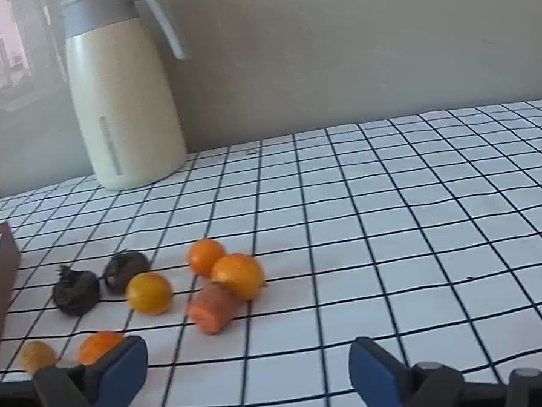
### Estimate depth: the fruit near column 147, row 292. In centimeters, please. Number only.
31.4

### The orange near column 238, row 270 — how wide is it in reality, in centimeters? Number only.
3.5

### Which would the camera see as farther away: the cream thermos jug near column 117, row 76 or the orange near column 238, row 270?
cream thermos jug

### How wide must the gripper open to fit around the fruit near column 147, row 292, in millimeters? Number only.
34

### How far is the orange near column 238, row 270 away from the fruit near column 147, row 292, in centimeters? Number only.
6.8

